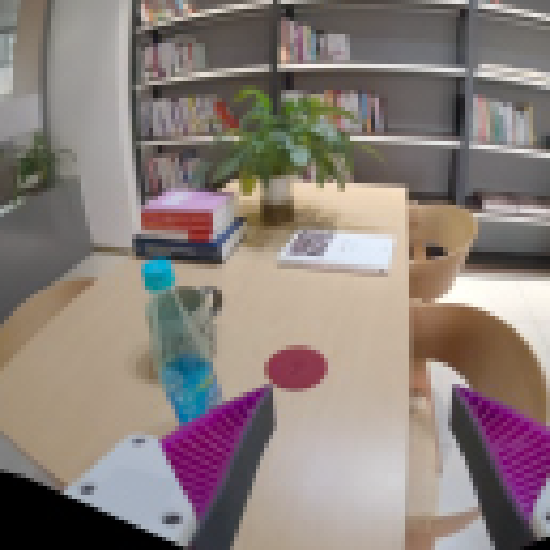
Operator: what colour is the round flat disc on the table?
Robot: the round disc is dark red.
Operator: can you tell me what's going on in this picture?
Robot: a gripper with purple ridged fingers is over a wooden table holding a bottle, a mug, some books and a plant, with bookshelves behind.
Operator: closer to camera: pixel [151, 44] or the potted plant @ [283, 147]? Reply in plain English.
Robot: In the depth comparison of pixel [151, 44] and the potted plant @ [283, 147], the closer one is the potted plant @ [283, 147].
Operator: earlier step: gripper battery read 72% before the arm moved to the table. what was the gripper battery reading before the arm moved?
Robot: 72%
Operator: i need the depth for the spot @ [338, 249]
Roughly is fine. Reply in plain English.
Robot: Seen from the camera, the spot @ [338, 249] lies at a depth of 813 mm.
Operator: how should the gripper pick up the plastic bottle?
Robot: gently around the middle, keeping it upright
